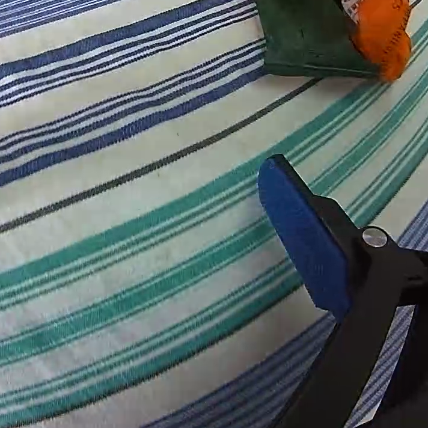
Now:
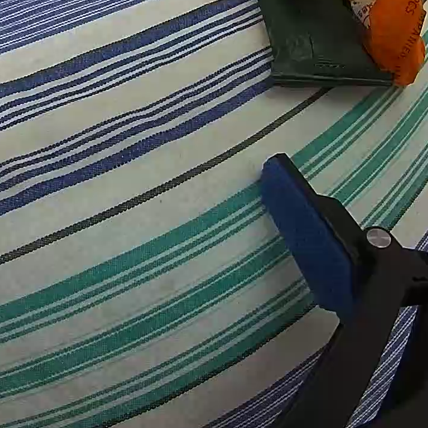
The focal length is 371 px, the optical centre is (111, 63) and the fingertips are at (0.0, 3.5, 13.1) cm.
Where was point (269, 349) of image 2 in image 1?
[261, 323]
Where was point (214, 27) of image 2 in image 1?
[211, 19]
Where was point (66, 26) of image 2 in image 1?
[72, 11]
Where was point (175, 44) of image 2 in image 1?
[175, 32]
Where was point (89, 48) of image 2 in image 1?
[93, 32]
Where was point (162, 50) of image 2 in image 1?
[163, 37]
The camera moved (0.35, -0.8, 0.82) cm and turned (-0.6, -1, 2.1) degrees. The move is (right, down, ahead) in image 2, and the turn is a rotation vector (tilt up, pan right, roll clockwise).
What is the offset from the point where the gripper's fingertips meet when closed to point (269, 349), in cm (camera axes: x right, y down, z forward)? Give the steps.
In image 1: (261, 323)
Lens distortion: too large to triangulate
Depth ≈ 7.8 cm
Right of the camera ≈ 4.7 cm
Down from the camera ≈ 8.6 cm
From the fingertips = (right, down, depth) − fingertips = (4.7, 8.6, 7.8) − (0.0, 3.5, 13.1) = (4.7, 5.1, -5.3) cm
Between the fingers? no
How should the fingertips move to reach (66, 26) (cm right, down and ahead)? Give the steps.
In image 1: (72, 11)
Lens distortion: small
Without the rotation = (72, 11) rotated by (0.6, 1, -2.1) degrees = (77, 8)
Parallax in y = 8 − 26 = -18 px
Pixels from centre = 8 − 63 = -55 px
Depth = (focal length × move down − pixels from centre × move ahead) / parallax = (371 × (-0.8) − (-55) × 0.82) / (-18) = (-296.8 − (-45.1)) / (-18) = -251.7 / (-18) = 14.0 cm
Right of the camera = (x − centre x) × depth / focal length = (66 − 111) × 14.0 / 371 = -1.7 cm
Down from the camera = (y − centre y) × depth / focal length = (26 − 63) × 14.0 / 371 = -1.4 cm
From the fingertips = (right, down, depth) − fingertips = (-1.7, -1.4, 14.0) − (0.0, 3.5, 13.1) = (-1.7, -4.9, 0.9) cm
Between the fingers? no
